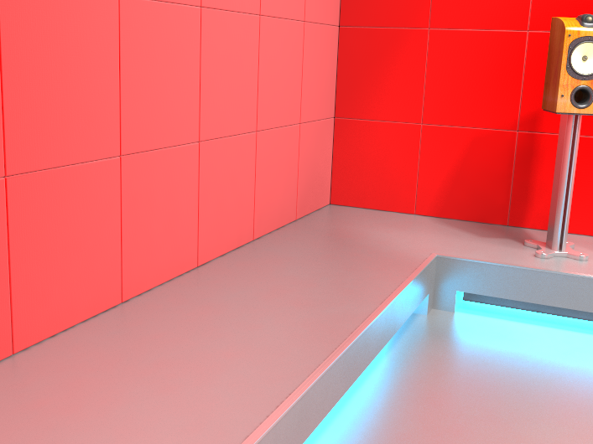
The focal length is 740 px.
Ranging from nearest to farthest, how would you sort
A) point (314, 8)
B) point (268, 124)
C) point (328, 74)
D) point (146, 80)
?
point (146, 80) → point (268, 124) → point (314, 8) → point (328, 74)

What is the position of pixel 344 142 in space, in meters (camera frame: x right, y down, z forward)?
(0.27, -0.45, 4.20)

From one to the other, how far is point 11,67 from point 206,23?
3.34 feet

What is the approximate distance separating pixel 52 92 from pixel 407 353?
1.59 meters

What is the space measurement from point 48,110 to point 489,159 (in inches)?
98.7

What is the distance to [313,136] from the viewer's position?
12.9 feet

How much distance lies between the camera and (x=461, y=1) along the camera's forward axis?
3805mm

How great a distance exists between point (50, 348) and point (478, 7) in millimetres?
2739

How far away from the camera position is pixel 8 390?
6.05ft

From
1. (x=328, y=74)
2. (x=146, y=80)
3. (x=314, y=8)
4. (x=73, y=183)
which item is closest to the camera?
(x=73, y=183)

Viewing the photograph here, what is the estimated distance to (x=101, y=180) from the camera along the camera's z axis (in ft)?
7.61

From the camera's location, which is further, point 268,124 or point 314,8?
point 314,8

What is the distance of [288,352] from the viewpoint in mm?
2158

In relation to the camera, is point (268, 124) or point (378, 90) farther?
point (378, 90)

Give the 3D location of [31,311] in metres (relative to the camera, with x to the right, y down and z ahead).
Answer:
(-0.75, 0.25, 2.10)

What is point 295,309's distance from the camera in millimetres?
2520

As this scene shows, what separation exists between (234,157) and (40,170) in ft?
3.81

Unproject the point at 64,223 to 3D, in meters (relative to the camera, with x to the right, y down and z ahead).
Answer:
(-0.68, 0.00, 2.18)

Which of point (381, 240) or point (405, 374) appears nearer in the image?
point (405, 374)

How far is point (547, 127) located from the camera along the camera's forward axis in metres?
3.76

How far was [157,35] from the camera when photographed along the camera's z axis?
2497mm

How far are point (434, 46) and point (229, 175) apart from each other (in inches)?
58.1

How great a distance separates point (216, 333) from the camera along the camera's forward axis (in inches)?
89.5
